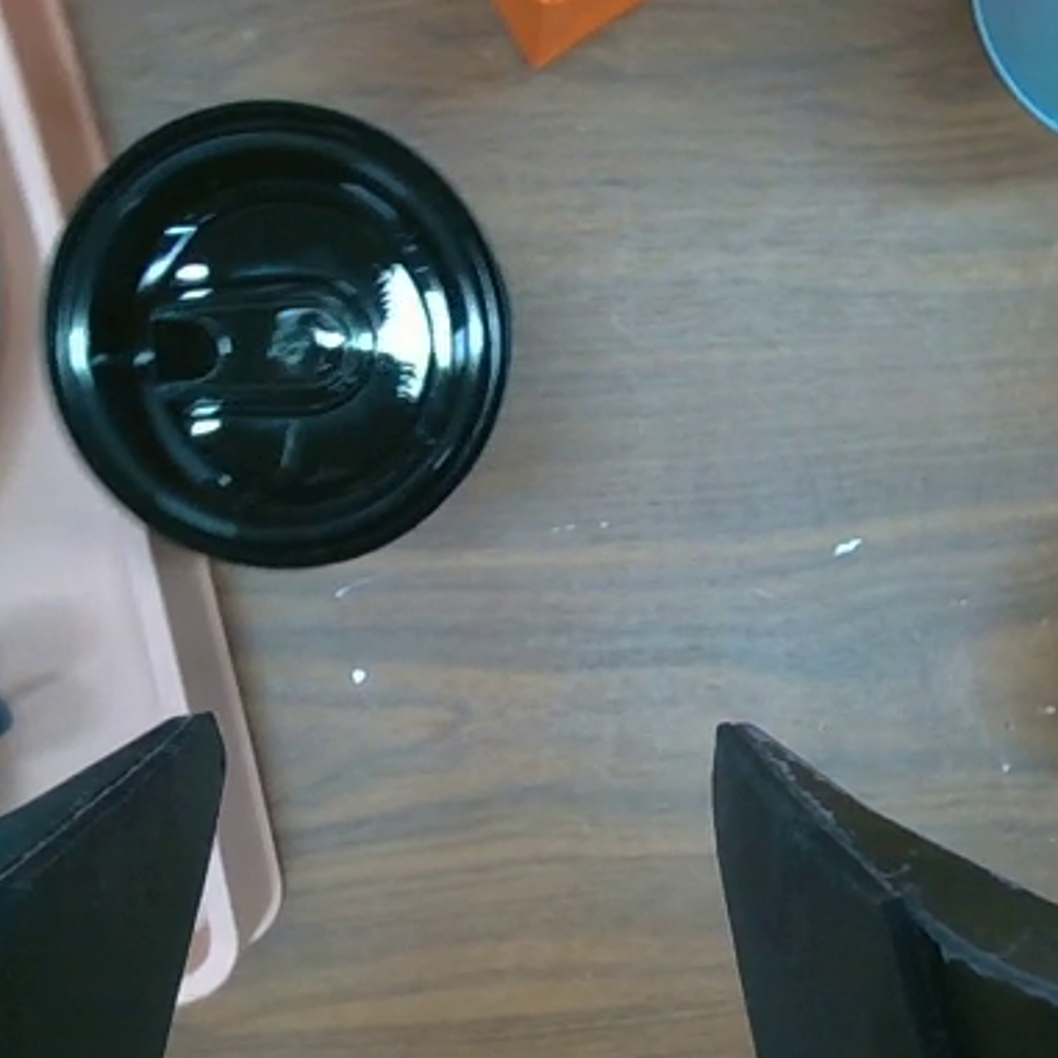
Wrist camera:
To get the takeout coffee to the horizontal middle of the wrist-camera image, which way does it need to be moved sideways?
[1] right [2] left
1
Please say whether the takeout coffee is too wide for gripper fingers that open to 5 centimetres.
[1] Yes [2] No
1
